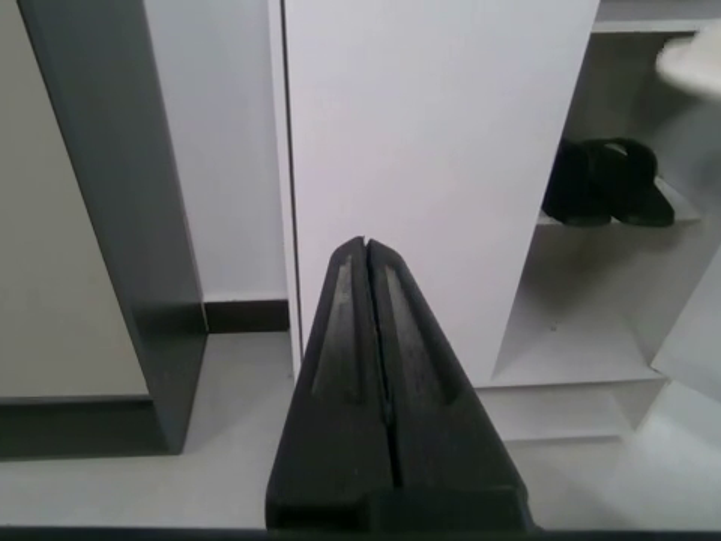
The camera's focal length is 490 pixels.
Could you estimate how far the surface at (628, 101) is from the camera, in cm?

71.3

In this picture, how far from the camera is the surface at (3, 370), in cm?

56.2

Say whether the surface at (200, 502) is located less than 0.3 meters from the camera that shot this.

nope

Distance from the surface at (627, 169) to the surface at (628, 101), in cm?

14.0

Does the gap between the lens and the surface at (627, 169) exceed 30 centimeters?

yep

